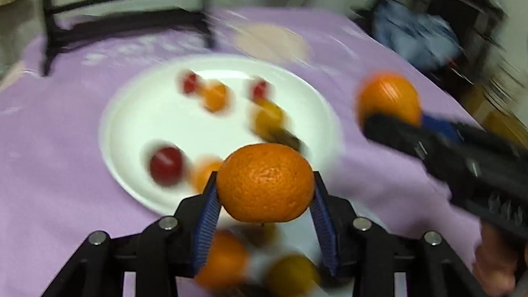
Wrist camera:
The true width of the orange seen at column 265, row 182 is 4.3 centimeters.
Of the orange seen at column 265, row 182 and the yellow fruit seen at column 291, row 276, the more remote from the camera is the yellow fruit.
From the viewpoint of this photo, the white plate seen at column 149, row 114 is 27.5 centimeters away.
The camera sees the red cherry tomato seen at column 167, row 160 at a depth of 19.1 centimeters.
